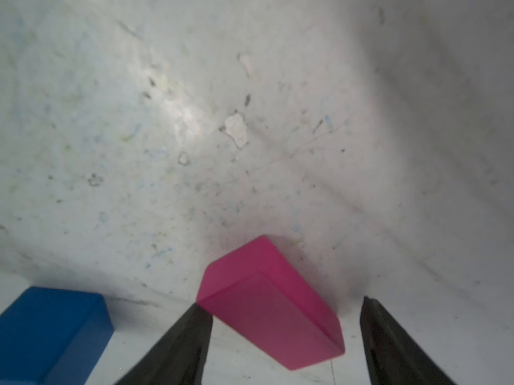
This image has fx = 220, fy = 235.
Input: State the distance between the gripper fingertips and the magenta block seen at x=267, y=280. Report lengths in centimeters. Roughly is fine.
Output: roughly 3 cm
